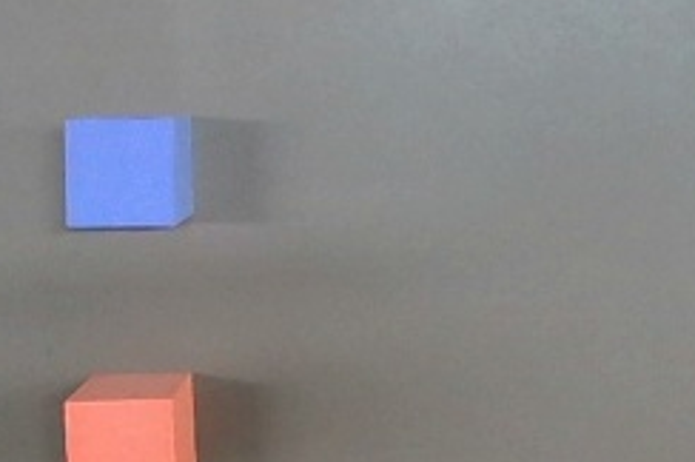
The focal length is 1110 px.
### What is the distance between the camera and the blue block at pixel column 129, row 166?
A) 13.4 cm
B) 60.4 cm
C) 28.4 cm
B

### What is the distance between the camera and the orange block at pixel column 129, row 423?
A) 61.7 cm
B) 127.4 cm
A

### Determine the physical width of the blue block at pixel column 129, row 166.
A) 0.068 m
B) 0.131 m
A

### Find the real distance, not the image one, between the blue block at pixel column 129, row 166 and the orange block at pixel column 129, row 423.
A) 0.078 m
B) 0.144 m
B

